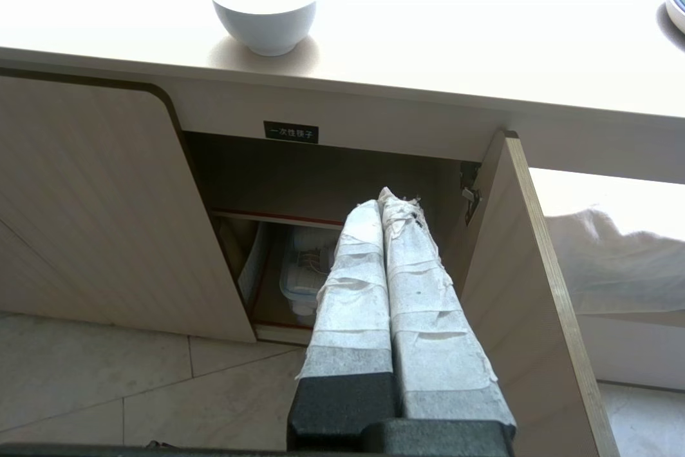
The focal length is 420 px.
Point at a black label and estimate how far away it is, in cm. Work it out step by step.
Location: (291, 131)
Edge pixels: (264, 129), (318, 135)
Apparent span = √((318 - 264)² + (135 - 129)²) = 54 px
Physical span ≈ 6.7 cm
Depth = focal length × physical span / apparent span = 420 × 6.7 / 54 = 52.1 cm
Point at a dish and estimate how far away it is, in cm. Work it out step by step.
Location: (265, 24)
Edge pixels: (225, 28), (310, 28)
Apparent span = 310 - 225 = 85 px
Physical span ≈ 8.4 cm
Depth = focal length × physical span / apparent span = 420 × 8.4 / 85 = 41.5 cm
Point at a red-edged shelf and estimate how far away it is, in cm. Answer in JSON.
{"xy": [275, 218], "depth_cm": 86.2}
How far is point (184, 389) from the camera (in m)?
1.148
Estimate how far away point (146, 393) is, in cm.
113.9
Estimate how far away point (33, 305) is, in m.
1.133
